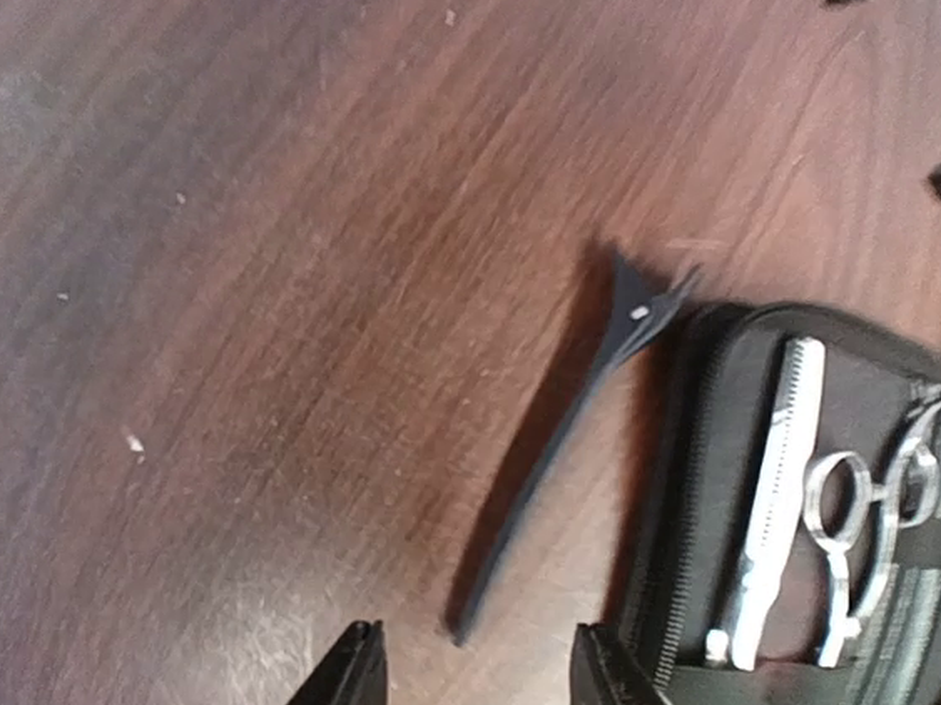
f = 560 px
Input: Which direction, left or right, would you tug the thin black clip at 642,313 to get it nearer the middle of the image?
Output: Left
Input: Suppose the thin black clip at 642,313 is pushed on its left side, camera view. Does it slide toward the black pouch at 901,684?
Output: Yes
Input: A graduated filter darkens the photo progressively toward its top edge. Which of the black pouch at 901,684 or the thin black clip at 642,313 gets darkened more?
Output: The thin black clip
